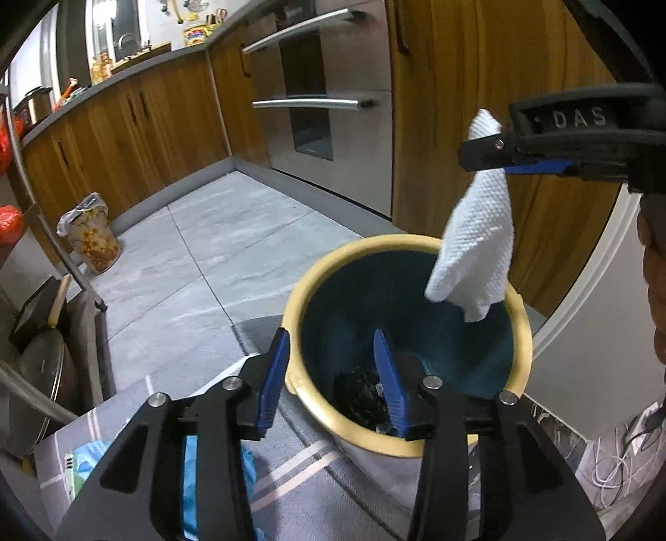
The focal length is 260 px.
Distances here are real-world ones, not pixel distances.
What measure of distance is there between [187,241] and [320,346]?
79.6 centimetres

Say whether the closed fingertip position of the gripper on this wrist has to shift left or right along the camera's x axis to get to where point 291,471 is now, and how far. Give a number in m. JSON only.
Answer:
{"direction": "left", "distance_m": 0.032}

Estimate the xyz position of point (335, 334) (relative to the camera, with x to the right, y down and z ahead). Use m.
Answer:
(0.007, 0.083, 0.337)

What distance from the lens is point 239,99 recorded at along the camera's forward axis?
0.852 meters

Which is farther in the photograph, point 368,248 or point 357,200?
point 357,200

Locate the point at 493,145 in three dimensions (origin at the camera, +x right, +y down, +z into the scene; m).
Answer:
(0.084, -0.066, 0.100)

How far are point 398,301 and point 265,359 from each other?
12.13 inches

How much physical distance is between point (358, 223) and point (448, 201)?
0.327 meters

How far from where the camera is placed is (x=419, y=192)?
50.3 cm

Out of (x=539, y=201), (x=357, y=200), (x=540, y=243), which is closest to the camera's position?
(x=539, y=201)

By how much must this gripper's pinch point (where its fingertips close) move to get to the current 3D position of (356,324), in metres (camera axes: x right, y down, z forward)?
(0.039, 0.041, 0.240)

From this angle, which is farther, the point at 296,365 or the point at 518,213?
the point at 518,213

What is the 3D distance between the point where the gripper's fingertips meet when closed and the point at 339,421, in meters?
0.090

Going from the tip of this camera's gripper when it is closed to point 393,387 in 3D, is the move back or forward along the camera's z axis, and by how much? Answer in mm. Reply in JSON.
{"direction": "back", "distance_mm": 47}

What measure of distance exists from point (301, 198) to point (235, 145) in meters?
0.582

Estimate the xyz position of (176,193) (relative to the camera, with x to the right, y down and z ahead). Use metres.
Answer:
(-0.828, -0.425, 1.151)

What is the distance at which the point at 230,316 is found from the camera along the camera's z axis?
1.949 feet

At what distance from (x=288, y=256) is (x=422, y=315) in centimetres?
45.9

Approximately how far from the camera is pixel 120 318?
61.1 cm

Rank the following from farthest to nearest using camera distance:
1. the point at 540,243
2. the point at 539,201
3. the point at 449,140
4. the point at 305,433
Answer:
the point at 449,140 > the point at 540,243 > the point at 539,201 > the point at 305,433

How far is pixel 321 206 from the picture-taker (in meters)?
0.847

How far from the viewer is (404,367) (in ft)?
0.286

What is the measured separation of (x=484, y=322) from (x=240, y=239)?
0.763 metres

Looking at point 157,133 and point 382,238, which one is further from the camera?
point 157,133

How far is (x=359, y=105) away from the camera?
0.438 metres

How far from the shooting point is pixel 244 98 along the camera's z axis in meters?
0.826

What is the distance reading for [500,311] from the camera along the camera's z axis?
0.804 feet
